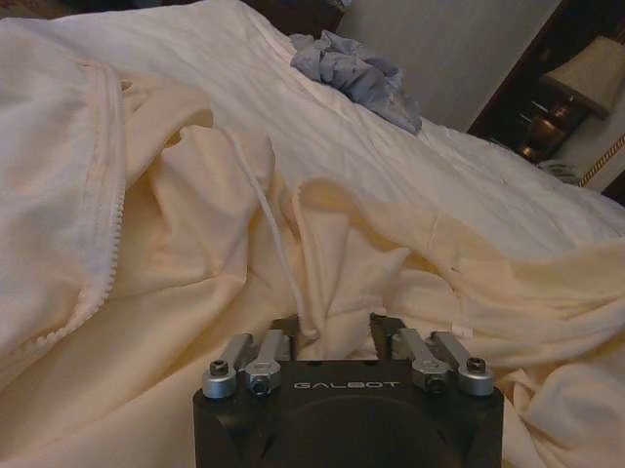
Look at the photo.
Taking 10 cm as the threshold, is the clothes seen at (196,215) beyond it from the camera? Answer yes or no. yes
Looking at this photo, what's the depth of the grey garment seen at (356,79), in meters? 0.999
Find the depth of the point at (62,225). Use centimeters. 17.6
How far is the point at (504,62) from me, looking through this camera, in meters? 3.330
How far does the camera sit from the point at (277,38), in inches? 49.2
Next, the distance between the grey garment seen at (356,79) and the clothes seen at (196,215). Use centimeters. 89.4
